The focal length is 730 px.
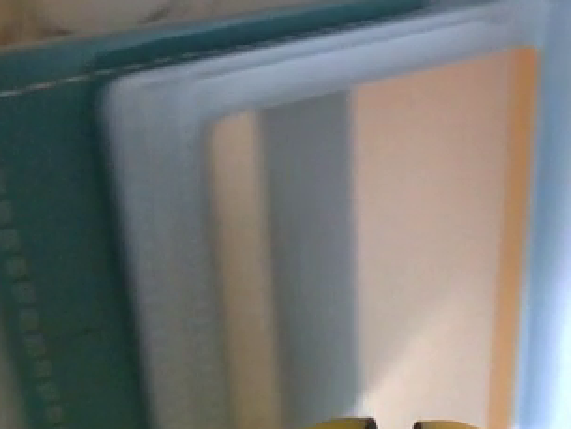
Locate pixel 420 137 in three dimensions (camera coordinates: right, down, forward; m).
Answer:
(0.019, -0.011, 0.102)

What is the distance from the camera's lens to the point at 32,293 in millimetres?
80

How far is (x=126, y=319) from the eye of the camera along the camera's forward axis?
87 mm

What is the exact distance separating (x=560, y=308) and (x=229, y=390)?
0.068m

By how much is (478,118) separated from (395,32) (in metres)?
0.022

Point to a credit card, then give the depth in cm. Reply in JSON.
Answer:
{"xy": [433, 240], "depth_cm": 11.0}

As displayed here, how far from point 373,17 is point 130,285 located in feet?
0.148

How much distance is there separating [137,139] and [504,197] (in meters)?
0.064

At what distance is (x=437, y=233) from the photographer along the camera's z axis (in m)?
0.110

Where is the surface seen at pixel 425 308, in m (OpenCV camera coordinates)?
(0.022, 0.015, 0.114)

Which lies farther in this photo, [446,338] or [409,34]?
[446,338]

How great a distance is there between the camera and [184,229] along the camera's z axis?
0.085m

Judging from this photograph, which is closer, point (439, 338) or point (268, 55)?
point (268, 55)

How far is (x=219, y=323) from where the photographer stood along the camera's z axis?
9.2cm

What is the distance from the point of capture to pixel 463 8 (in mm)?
100

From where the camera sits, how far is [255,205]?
0.294 feet

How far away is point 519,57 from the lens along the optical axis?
10.9 cm
